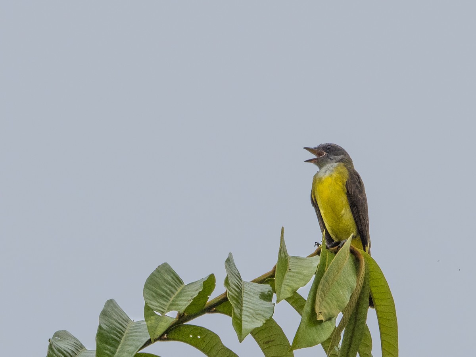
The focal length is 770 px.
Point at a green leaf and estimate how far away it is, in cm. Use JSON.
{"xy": [309, 317], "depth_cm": 82.9}
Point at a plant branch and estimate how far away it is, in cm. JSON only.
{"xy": [218, 302], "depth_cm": 84.7}
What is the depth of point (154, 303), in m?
0.813
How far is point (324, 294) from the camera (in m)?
0.846
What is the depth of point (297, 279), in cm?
85.0
